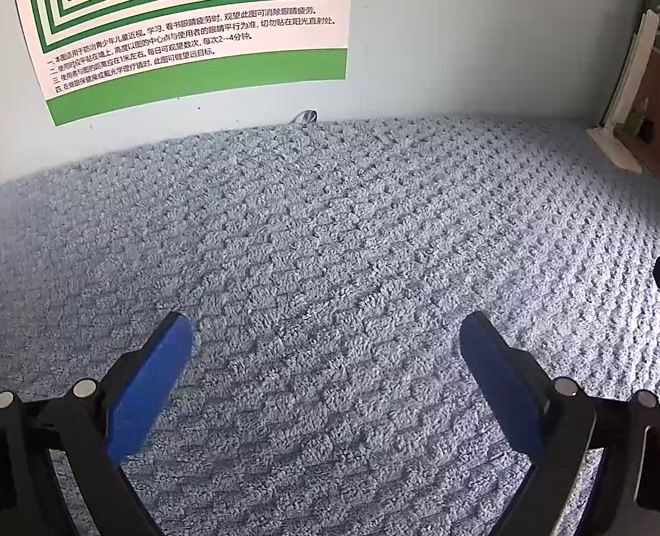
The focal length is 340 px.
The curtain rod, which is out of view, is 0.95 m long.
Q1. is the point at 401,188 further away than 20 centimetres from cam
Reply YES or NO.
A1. YES.

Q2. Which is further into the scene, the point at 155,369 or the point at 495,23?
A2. point at 495,23

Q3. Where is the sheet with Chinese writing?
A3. It is on the pale wall behind the textured cloth.

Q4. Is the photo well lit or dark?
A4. Well lit.

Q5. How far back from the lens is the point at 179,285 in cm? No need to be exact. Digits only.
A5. 30

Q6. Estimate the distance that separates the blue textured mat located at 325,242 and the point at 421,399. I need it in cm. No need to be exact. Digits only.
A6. 18

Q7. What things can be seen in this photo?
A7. A bumpy blue-grey cloth, a green and white printed chart, a pale wall, two gripper fingers with blue pads, and part of a brown and white object at the right edge.

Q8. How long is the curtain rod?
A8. 0.95 m

